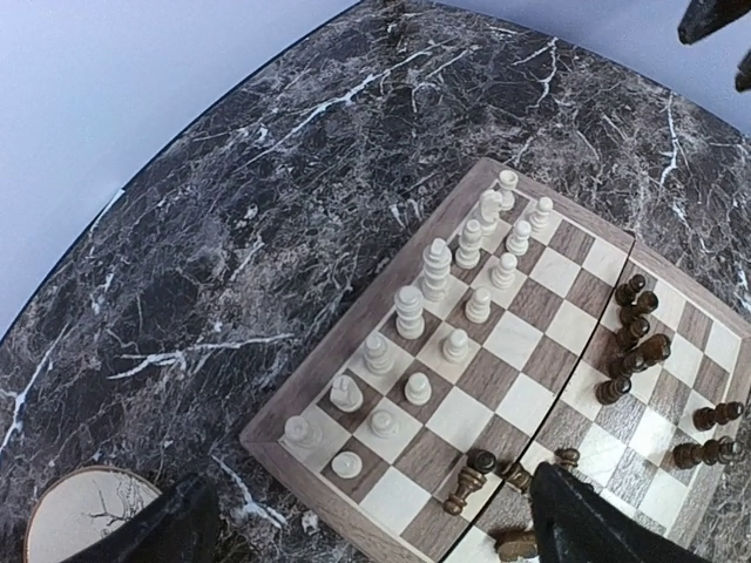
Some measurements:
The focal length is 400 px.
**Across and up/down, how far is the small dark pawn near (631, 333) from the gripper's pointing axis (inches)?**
Aligning the claw with the small dark pawn near (631, 333) in the gripper's own frame takes 6.5 inches to the right and 1.2 inches down.

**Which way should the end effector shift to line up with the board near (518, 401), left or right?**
Hmm, right.

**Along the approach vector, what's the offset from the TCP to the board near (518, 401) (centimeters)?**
It's 11.5 centimeters.

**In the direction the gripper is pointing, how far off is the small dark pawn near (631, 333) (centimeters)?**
Estimated 12.3 centimeters.

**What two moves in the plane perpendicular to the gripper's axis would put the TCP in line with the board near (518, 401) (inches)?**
Aligning the claw with the board near (518, 401) in gripper coordinates takes 3.5 inches to the right and 2.7 inches down.

